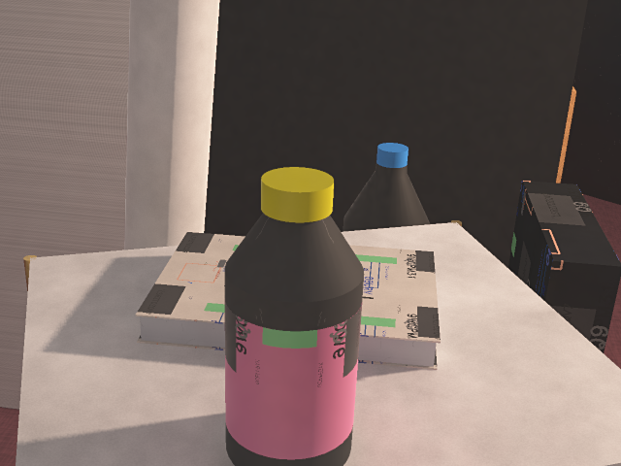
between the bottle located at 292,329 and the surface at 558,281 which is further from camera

surface at 558,281

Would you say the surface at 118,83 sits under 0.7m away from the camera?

No

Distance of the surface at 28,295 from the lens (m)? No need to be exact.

0.50

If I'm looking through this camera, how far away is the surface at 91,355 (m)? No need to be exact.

0.44

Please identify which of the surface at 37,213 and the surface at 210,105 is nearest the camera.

surface at 210,105

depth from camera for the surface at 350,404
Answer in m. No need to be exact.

0.36

